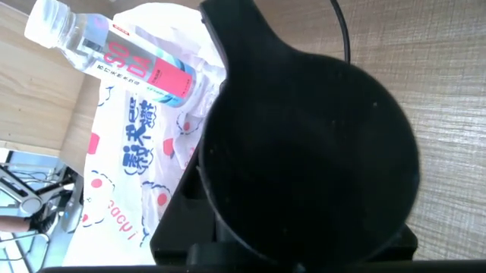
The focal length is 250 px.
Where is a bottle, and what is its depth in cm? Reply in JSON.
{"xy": [105, 50], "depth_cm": 22.2}
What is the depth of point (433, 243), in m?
0.16
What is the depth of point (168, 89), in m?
0.28
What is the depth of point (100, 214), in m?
0.27
